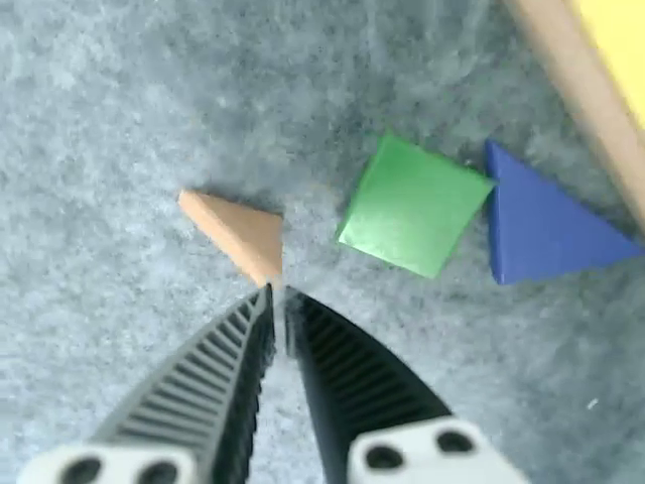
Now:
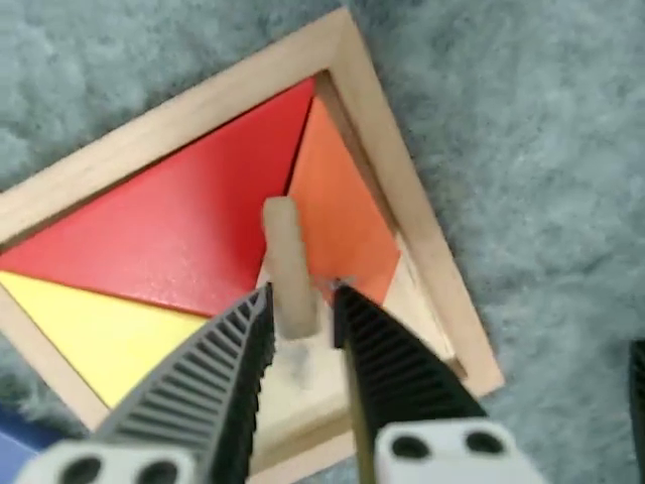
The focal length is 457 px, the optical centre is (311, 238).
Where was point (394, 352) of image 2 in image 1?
on the gripper
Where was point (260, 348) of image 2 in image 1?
on the gripper
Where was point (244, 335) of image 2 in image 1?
on the gripper
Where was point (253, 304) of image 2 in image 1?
on the gripper
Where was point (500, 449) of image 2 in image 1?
on the gripper
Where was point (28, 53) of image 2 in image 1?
out of view
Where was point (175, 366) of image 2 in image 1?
on the gripper
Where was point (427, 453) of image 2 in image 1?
on the gripper
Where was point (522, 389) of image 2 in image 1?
out of view
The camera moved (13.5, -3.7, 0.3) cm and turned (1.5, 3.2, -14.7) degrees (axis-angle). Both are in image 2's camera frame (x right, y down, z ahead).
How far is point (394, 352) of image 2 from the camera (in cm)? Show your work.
Match in image 1: it moves with the camera, so can't triangulate
Depth ≈ 9.8 cm
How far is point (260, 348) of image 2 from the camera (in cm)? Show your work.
Match in image 1: it moves with the camera, so can't triangulate
Depth ≈ 11.1 cm
